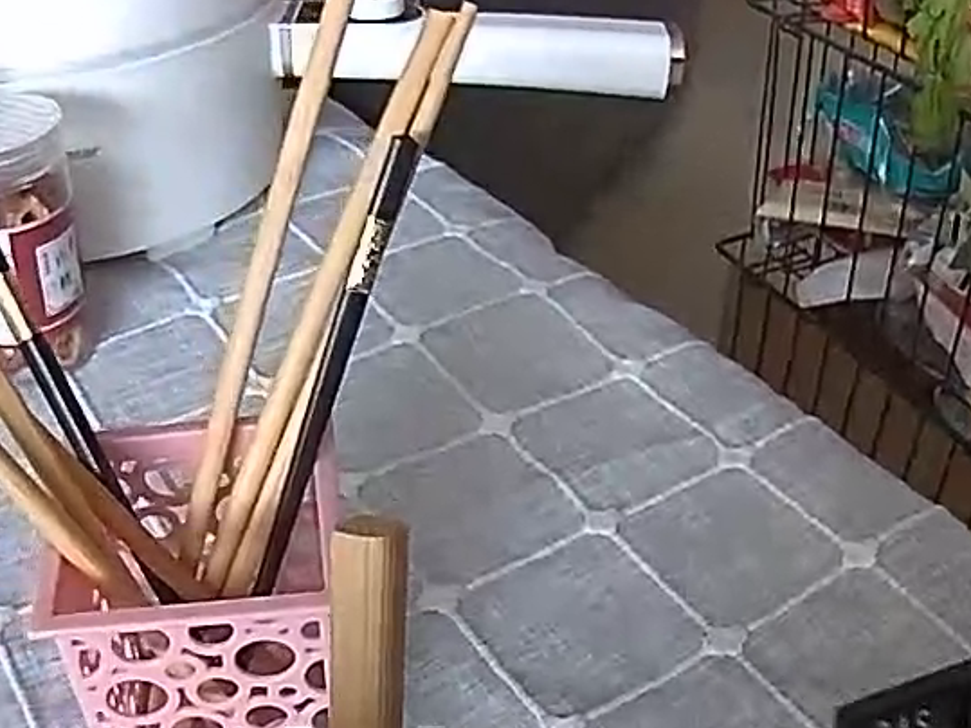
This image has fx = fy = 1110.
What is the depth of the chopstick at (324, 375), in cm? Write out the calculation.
True size ≈ 14.8 cm
Edges: (259, 560), (443, 40)
Apparent size = √((443 - 259)² + (560 - 40)²) = 552 px
Distance = focal length · true size / apparent size = 1110 · 14.8 / 552 = 29.8 cm
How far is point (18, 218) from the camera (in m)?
0.43
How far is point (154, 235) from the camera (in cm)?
54.1
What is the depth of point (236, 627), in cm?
26.2
